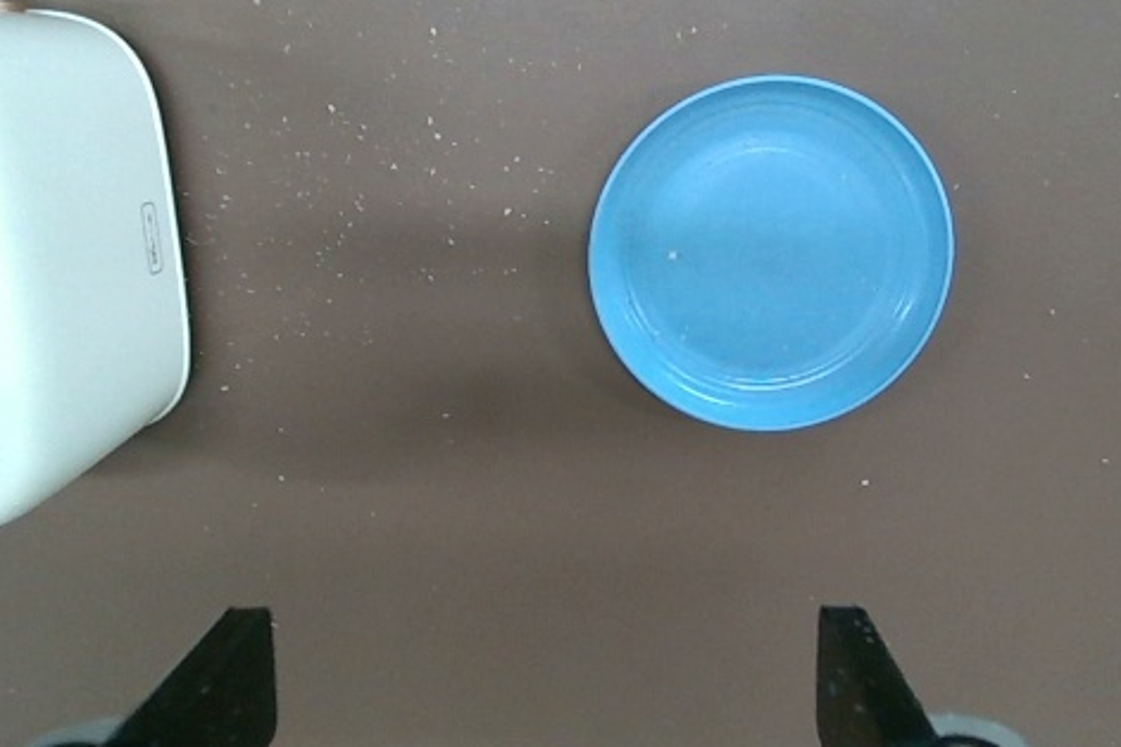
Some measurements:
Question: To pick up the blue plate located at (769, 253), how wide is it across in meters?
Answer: 0.200 meters

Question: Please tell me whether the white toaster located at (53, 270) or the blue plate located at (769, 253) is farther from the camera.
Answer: The blue plate

